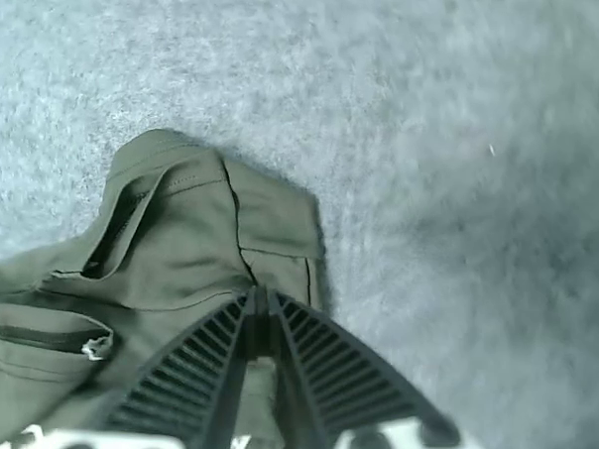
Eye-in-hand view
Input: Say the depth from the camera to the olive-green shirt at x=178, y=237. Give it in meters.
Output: 0.245 m.
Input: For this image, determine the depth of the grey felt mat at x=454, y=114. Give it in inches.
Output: 8.8 in.
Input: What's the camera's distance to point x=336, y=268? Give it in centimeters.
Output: 22.9 cm.
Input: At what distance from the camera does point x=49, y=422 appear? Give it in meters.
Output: 0.247 m.
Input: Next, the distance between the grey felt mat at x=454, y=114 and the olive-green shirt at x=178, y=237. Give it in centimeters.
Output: 15.7 cm.
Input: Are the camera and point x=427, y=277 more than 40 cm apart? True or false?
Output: False.
